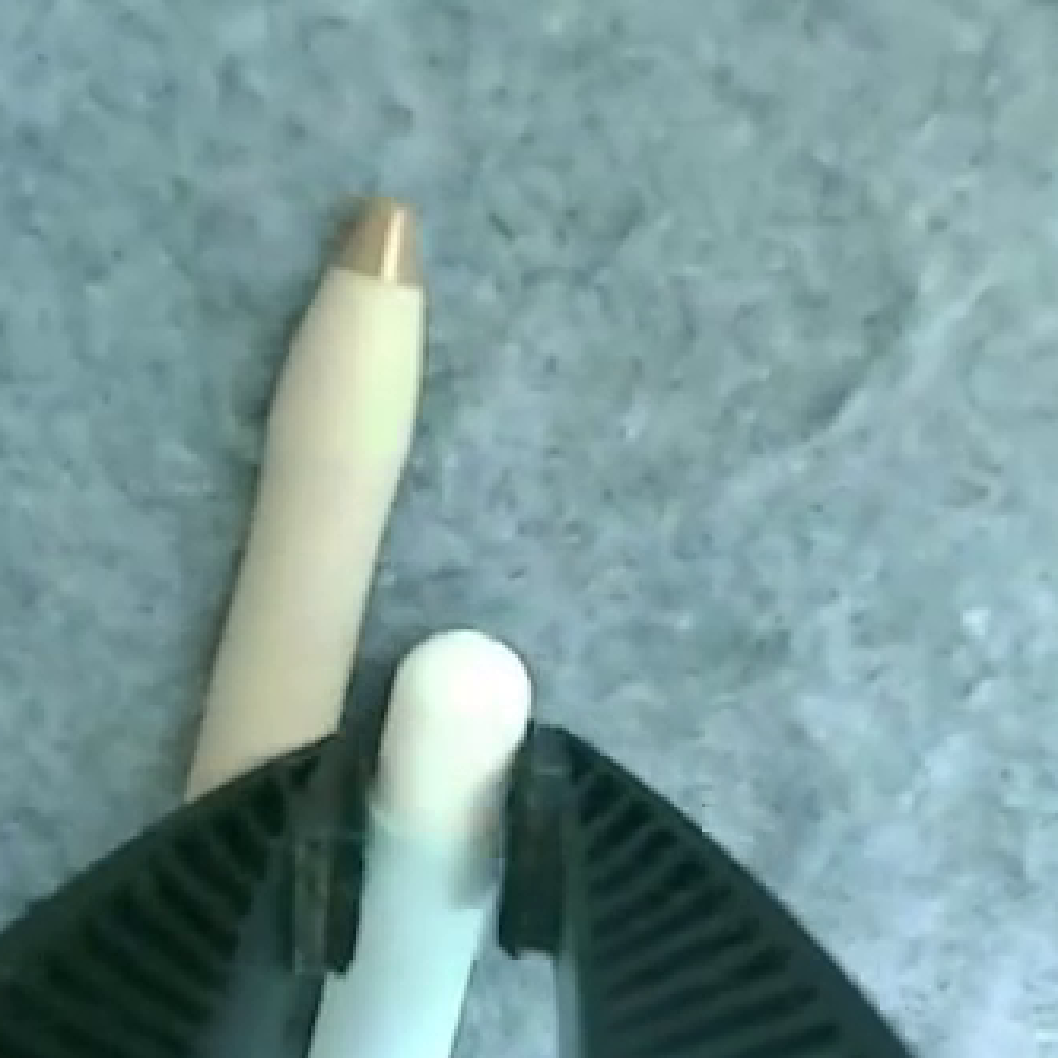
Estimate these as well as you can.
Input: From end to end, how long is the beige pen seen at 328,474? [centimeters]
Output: 4.5 cm
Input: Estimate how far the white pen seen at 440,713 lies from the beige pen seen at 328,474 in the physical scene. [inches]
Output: 0.9 in
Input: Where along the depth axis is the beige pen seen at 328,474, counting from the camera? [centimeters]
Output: 10.8 cm
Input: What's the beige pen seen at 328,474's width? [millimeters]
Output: 10 mm
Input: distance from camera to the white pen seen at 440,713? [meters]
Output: 0.115 m
